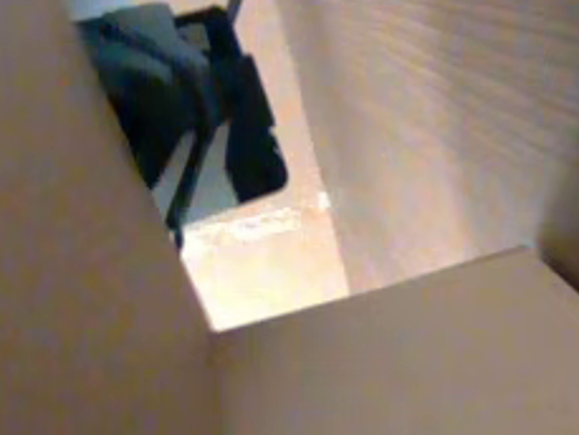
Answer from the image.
Point <474, 163> appears at a camera distance of 30.2 cm.
The depth of point <481, 400> is 18.4 cm.
The camera is separated from point <398, 431> by 18.2 cm.
The depth of point <481, 203> is 30.8 cm.
Point <233, 249> appears at a camera distance of 93.3 cm.
The camera is separated from point <499, 294> by 23.3 cm.
The estimated depth of point <542, 259> from the camera is 25.0 cm.
